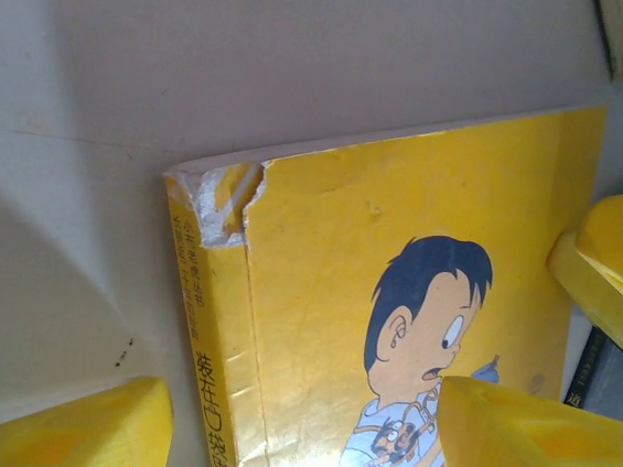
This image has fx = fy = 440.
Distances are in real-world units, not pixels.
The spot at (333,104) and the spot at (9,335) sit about 81 millimeters from each other.
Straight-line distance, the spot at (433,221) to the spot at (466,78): 43 millimeters.
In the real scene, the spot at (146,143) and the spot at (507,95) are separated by 109 millimeters, point to point.
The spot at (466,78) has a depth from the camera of 122 millimeters.
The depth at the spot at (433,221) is 112 millimeters.
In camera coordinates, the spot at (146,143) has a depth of 80 millimeters.
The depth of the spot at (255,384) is 94 millimeters.
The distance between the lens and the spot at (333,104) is 100 millimeters.
